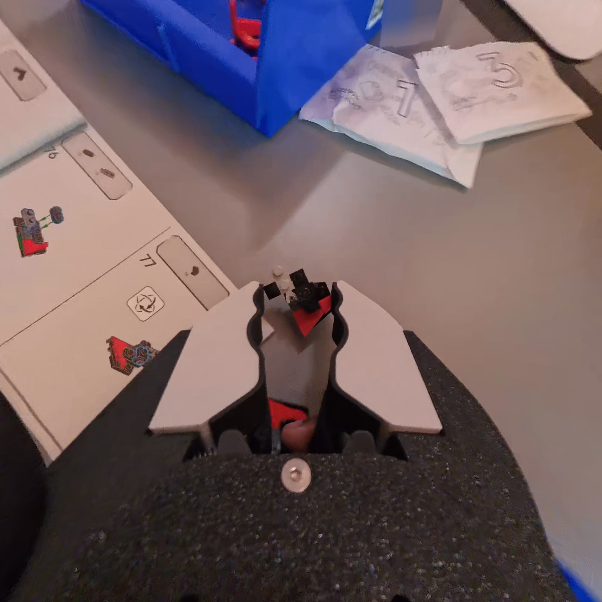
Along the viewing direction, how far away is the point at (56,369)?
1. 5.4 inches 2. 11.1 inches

1. 5.4 inches

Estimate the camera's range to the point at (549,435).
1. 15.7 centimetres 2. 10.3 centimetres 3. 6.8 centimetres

1. 15.7 centimetres

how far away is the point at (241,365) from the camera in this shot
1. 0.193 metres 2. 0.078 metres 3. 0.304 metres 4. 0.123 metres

2. 0.078 metres

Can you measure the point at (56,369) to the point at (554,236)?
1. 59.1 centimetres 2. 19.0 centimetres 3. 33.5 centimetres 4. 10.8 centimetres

3. 33.5 centimetres

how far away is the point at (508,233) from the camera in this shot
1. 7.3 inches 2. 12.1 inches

1. 7.3 inches

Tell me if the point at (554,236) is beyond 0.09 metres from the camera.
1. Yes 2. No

1. Yes

